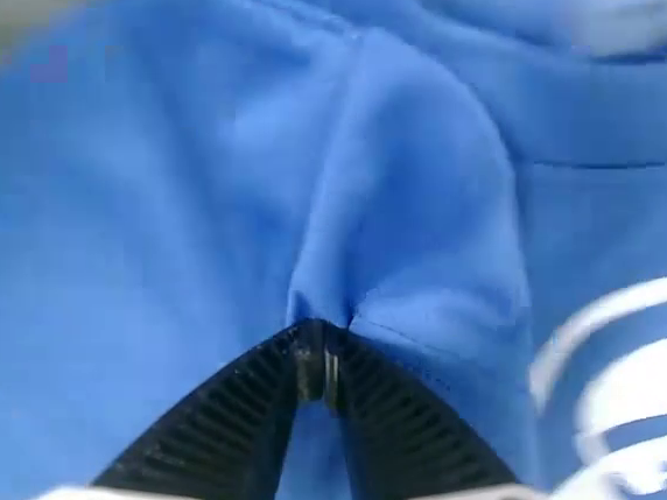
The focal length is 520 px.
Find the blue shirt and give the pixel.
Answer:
[151, 204]

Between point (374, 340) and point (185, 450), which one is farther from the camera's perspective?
point (374, 340)

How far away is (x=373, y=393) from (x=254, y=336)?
0.141 ft

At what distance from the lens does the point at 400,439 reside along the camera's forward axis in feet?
0.302

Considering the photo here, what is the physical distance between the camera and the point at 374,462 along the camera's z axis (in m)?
0.087

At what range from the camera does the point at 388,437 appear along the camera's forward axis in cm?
9.2

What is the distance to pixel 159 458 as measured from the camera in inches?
3.38

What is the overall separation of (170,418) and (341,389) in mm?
35

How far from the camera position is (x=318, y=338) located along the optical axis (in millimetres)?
122

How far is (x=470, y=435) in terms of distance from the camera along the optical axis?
92mm

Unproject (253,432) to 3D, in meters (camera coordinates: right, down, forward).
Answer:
(-0.014, 0.032, 0.093)

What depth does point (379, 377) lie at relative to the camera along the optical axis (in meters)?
0.110

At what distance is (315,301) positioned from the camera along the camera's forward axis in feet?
0.416

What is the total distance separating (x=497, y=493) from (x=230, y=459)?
0.042m

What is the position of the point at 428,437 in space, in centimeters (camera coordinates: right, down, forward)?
(1.7, 3.3, 9.2)
